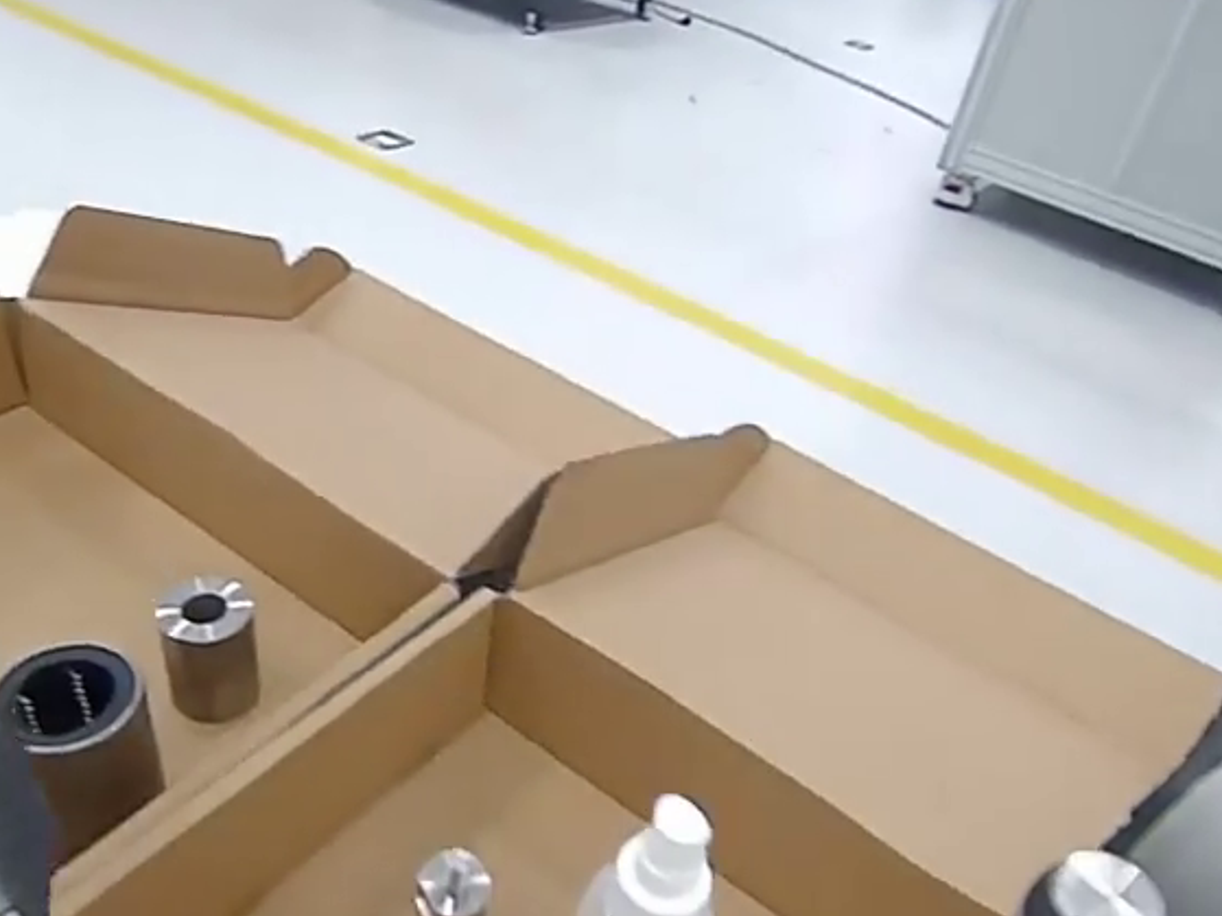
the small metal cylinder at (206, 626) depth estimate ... 0.42m.
